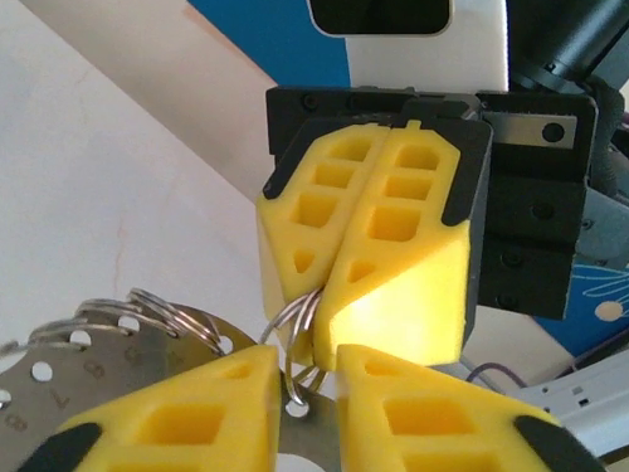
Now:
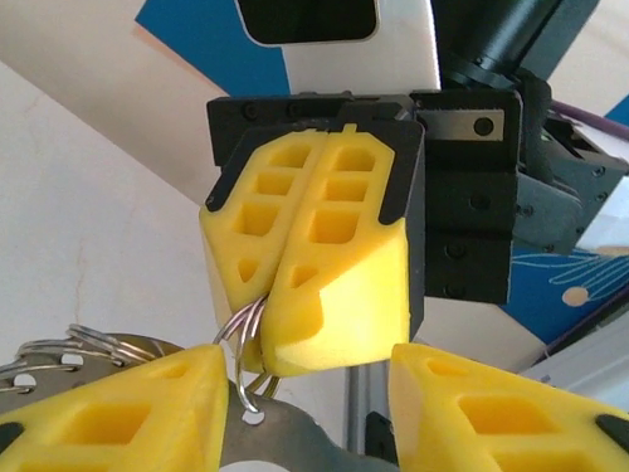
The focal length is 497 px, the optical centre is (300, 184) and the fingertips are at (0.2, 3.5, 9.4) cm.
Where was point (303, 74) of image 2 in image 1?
[366, 67]
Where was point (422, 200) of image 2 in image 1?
[484, 204]
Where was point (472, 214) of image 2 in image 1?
[533, 223]
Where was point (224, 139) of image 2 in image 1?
[282, 127]
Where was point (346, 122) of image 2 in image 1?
[410, 119]
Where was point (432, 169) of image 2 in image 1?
[495, 173]
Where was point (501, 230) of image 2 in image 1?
[563, 242]
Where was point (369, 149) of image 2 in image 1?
[433, 147]
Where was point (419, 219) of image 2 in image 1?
[480, 223]
